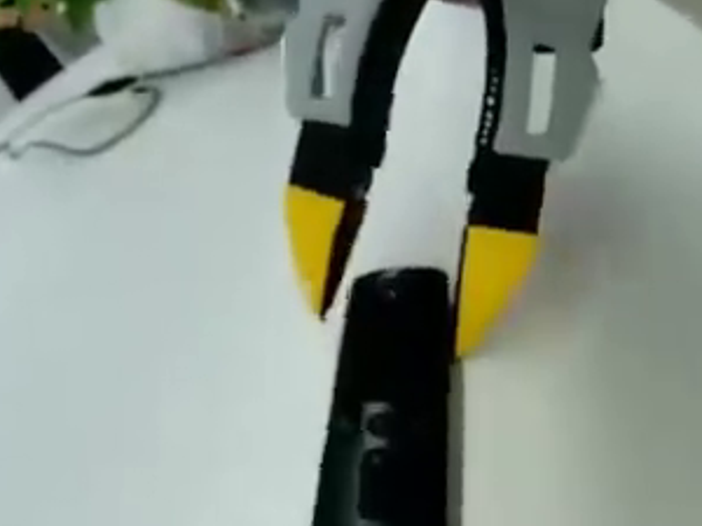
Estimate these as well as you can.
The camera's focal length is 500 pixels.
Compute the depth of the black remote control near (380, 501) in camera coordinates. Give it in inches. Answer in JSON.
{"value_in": 4.4}
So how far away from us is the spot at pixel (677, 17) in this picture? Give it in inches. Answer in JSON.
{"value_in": 16.1}
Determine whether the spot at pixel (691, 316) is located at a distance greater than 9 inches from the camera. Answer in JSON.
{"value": false}
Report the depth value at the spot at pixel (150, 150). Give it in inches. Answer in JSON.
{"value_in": 14.9}
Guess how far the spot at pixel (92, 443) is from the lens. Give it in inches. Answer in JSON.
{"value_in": 6.9}
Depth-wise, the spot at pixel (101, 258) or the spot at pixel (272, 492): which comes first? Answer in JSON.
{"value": "spot at pixel (272, 492)"}
